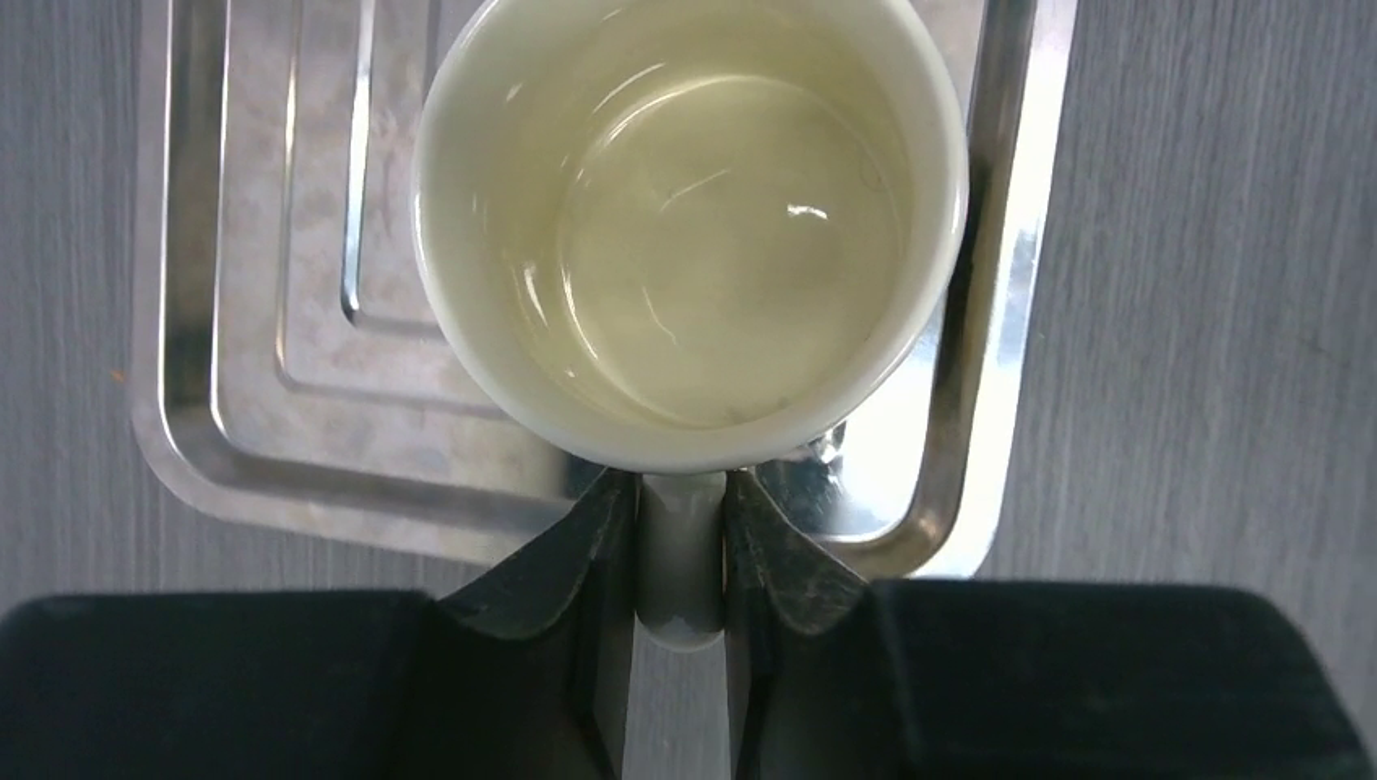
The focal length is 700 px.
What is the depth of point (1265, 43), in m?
0.17
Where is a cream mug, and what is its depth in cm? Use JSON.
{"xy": [690, 163], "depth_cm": 15.5}
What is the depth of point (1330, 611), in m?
0.18
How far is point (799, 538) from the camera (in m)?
0.10
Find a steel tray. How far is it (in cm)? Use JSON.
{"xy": [317, 426], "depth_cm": 21.8}
